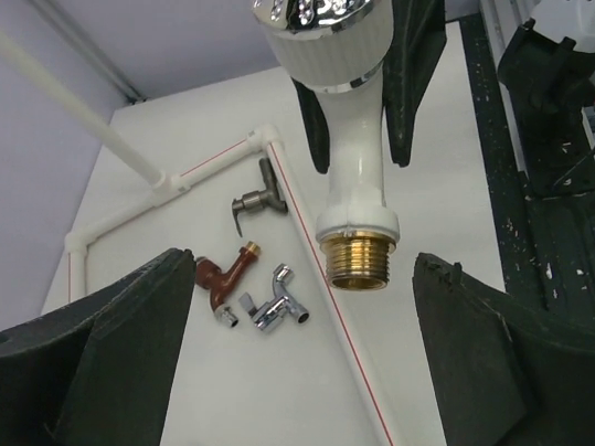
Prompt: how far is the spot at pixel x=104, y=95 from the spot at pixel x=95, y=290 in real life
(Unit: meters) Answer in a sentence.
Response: Taking depth into account, the spot at pixel x=95, y=290 and the spot at pixel x=104, y=95 are 0.434 meters apart.

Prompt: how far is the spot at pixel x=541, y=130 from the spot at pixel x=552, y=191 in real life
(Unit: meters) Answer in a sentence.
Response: Taking depth into account, the spot at pixel x=552, y=191 and the spot at pixel x=541, y=130 are 0.073 meters apart.

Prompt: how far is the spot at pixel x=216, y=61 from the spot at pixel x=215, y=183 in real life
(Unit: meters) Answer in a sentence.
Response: Taking depth into account, the spot at pixel x=215, y=183 and the spot at pixel x=216, y=61 are 0.313 meters apart.

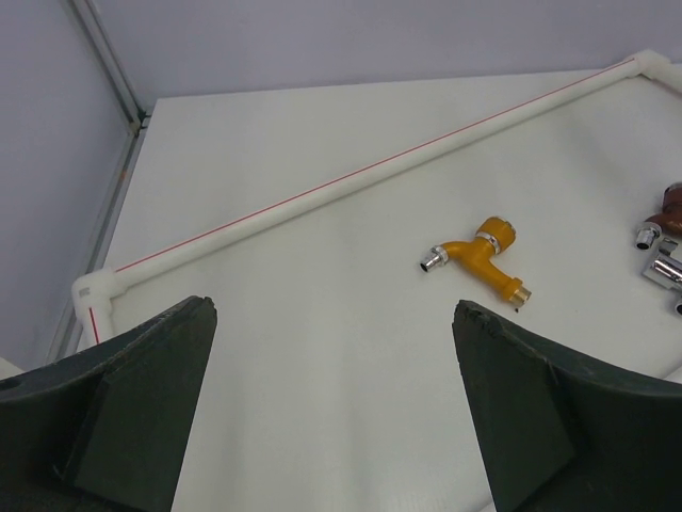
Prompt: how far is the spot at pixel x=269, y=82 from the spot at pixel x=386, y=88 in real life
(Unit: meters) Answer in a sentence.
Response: Taking depth into account, the spot at pixel x=386, y=88 and the spot at pixel x=269, y=82 are 0.193 meters apart.

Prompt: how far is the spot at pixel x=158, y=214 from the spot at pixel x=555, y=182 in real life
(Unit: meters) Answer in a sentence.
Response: Taking depth into account, the spot at pixel x=555, y=182 and the spot at pixel x=158, y=214 are 0.518 meters apart.

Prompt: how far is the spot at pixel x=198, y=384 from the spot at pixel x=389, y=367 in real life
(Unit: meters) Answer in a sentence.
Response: Taking depth into account, the spot at pixel x=389, y=367 and the spot at pixel x=198, y=384 are 0.292 meters apart.

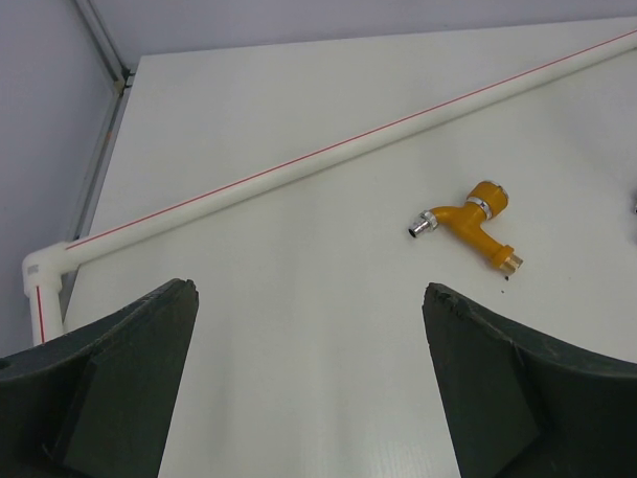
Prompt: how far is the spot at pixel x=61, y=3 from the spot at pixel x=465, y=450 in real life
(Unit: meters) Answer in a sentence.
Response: Taking depth into account, the spot at pixel x=465, y=450 and the spot at pixel x=61, y=3 are 0.694 meters apart.

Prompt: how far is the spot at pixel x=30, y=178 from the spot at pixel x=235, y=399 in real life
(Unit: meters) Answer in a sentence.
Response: Taking depth into account, the spot at pixel x=235, y=399 and the spot at pixel x=30, y=178 are 0.351 meters apart.

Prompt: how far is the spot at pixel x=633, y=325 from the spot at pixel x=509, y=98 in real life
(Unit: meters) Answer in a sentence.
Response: Taking depth into account, the spot at pixel x=509, y=98 and the spot at pixel x=633, y=325 are 0.326 meters apart.

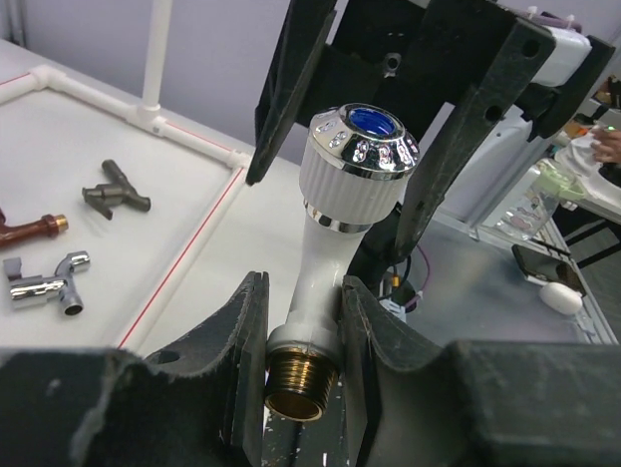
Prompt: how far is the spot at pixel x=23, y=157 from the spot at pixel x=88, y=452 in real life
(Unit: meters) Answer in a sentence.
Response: Taking depth into account, the spot at pixel x=88, y=452 and the spot at pixel x=23, y=157 are 0.649 meters apart.

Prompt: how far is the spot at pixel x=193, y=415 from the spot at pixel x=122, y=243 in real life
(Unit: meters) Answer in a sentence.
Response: Taking depth into account, the spot at pixel x=122, y=243 and the spot at pixel x=193, y=415 are 0.498 meters apart.

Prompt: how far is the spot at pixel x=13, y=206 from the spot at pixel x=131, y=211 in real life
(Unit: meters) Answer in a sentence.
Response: Taking depth into account, the spot at pixel x=131, y=211 and the spot at pixel x=13, y=206 are 0.133 meters apart.

